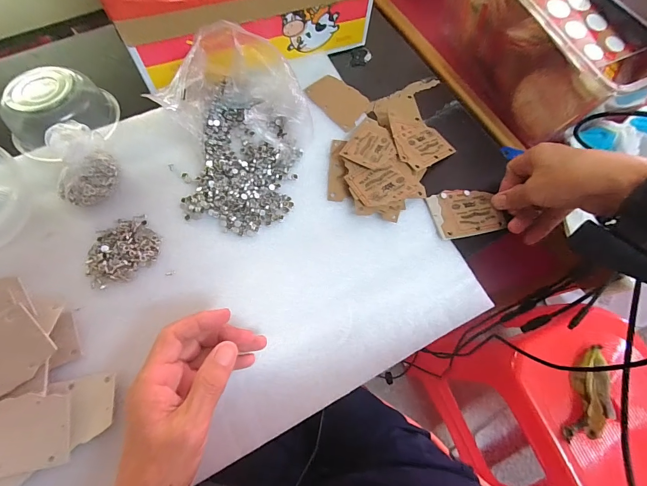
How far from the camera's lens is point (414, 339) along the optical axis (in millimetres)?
329

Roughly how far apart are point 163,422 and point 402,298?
0.225 m

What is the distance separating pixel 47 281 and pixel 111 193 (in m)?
0.102

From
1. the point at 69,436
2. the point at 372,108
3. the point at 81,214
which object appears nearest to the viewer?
the point at 69,436

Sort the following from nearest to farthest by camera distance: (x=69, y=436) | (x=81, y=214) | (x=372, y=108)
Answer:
(x=69, y=436), (x=81, y=214), (x=372, y=108)

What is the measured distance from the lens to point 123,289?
32.4cm

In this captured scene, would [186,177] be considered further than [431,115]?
No

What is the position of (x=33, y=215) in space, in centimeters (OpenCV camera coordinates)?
(-29.1, -2.8, 34.2)

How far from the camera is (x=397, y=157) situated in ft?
1.255

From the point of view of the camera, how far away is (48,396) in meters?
0.280

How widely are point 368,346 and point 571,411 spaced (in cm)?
48.8

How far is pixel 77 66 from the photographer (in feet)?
1.543

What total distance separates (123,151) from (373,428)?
443 mm

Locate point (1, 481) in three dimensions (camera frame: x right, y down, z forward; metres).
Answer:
(-0.246, 0.182, 0.260)

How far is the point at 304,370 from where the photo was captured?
31.5cm

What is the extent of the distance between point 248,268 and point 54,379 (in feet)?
0.606

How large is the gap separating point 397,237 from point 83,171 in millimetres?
321

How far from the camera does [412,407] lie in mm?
1002

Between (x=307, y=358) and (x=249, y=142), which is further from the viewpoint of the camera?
(x=249, y=142)

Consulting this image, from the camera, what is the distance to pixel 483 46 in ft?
1.551

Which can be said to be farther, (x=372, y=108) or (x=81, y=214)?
(x=372, y=108)

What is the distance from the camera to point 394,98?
0.442 metres

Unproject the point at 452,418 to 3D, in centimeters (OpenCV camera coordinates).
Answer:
(31.9, 43.4, 84.4)
